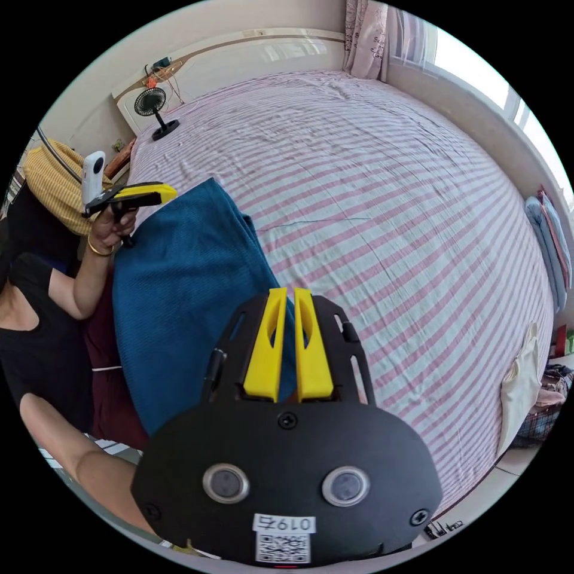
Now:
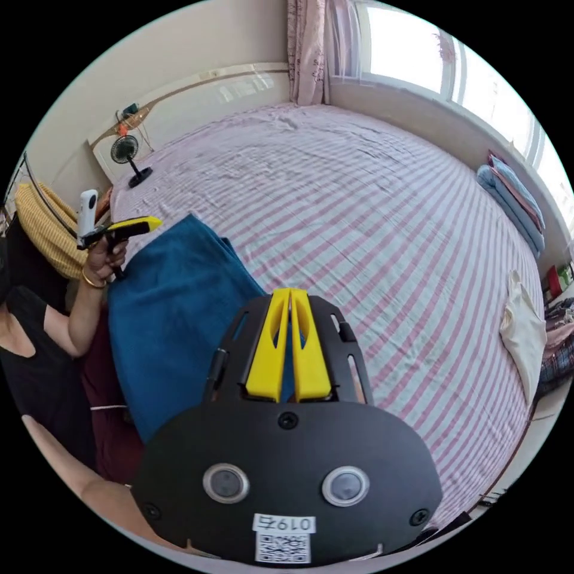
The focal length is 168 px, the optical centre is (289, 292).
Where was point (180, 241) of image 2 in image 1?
[196, 210]
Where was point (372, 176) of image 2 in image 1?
[429, 174]
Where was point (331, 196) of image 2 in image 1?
[381, 187]
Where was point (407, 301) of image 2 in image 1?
[433, 334]
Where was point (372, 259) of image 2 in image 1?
[412, 278]
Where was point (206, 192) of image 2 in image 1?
[234, 153]
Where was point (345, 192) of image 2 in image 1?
[397, 186]
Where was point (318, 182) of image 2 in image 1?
[368, 166]
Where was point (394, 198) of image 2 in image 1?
[448, 208]
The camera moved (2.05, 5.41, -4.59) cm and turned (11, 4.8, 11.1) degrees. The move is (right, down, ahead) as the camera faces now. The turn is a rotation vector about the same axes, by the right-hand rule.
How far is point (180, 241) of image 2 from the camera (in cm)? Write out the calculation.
Match in image 1: (196, 210)
Lens distortion: too large to triangulate
Depth by eye: about 36.9 cm
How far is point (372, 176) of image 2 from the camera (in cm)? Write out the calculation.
Match in image 1: (429, 174)
Lens distortion: too large to triangulate
Depth by eye: about 44.4 cm
